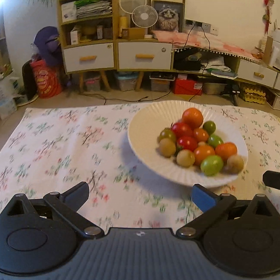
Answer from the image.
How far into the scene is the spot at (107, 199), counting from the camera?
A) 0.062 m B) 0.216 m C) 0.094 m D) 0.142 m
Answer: B
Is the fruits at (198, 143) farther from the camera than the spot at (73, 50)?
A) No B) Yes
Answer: A
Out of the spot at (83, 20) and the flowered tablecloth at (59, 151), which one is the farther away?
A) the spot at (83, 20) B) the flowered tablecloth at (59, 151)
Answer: A
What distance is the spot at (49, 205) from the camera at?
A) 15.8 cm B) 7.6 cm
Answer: B
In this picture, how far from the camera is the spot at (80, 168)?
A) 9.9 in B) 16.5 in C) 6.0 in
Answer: A
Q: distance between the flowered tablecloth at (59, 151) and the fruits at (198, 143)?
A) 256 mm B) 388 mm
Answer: A
